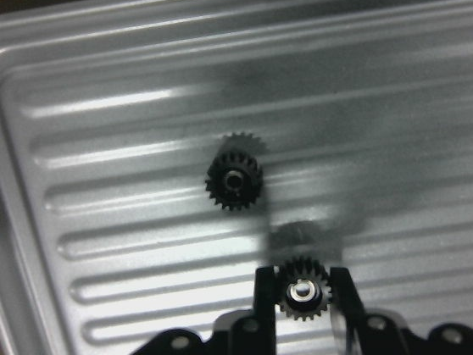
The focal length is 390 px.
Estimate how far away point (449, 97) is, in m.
0.15
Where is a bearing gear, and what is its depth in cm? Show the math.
Location: (306, 291)
Edges: (303, 320), (307, 258)
Span in pixels = sqrt((307 - 303)**2 + (320 - 258)**2) = 62 px
Physical span ~ 2.3 cm
Depth = focal length * physical span / span in pixels = 390 * 2.3 / 62 = 14.5 cm
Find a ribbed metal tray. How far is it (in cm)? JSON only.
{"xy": [383, 74], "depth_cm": 14.9}
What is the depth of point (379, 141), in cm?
15.4
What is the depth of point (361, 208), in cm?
15.9
